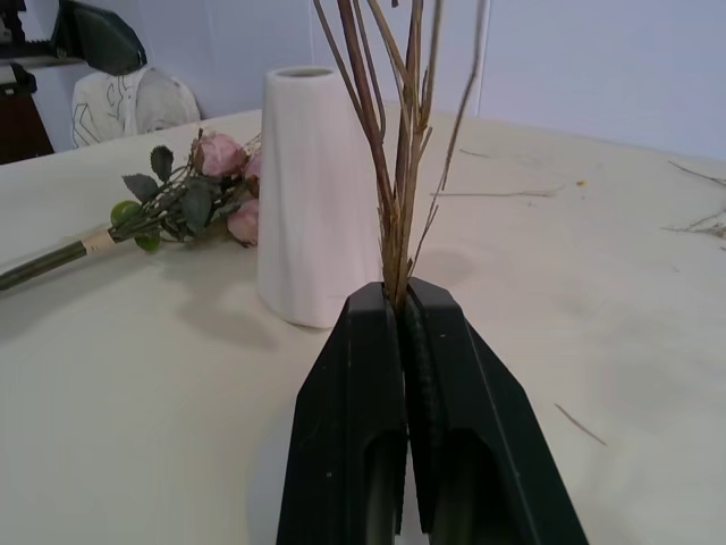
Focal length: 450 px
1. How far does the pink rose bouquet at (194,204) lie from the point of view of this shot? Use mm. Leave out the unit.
333
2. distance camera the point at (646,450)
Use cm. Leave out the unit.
21.4
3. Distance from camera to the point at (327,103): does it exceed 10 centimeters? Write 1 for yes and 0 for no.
1
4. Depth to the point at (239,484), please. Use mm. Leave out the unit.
198
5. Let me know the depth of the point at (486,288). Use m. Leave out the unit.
0.321
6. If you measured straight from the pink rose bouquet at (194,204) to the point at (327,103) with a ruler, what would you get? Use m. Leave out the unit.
0.153
